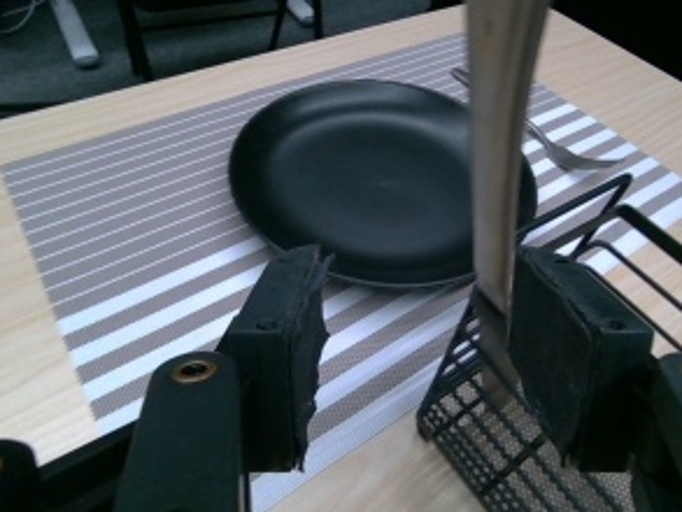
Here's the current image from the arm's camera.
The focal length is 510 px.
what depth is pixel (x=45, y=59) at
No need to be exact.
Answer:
Approx. 157 cm
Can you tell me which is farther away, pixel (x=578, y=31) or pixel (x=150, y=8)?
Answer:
Pixel (x=150, y=8)
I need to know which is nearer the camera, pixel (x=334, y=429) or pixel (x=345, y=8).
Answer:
Pixel (x=334, y=429)
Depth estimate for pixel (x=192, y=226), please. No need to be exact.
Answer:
Approx. 34 cm
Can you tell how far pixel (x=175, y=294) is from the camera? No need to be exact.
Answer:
Approx. 31 cm
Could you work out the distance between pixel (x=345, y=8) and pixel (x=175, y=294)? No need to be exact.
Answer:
Approx. 185 cm
